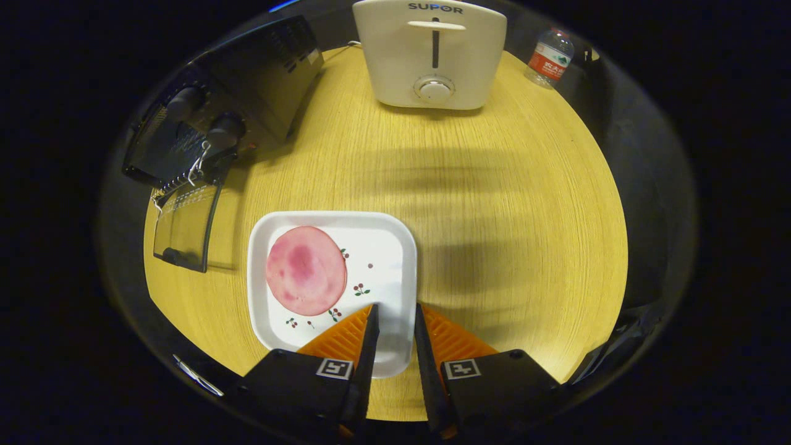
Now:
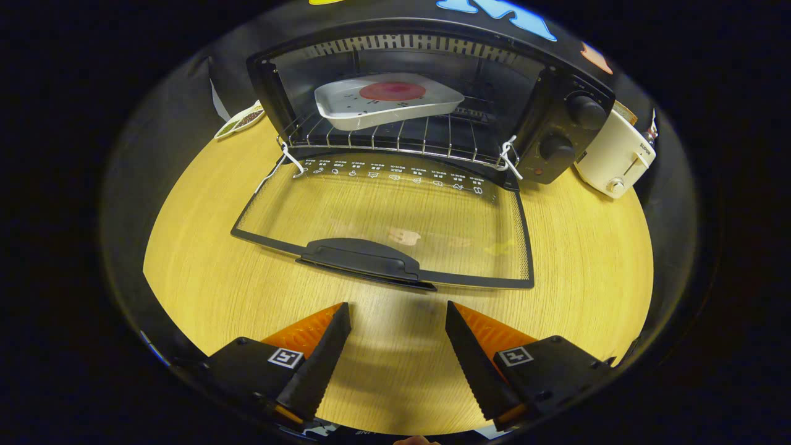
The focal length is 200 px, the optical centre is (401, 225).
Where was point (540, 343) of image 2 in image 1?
on the gripper
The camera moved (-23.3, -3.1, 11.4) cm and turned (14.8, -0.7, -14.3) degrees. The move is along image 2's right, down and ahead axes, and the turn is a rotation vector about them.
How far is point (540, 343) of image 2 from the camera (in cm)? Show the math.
Match in image 1: it moves with the camera, so can't triangulate
Depth ≈ 6.0 cm
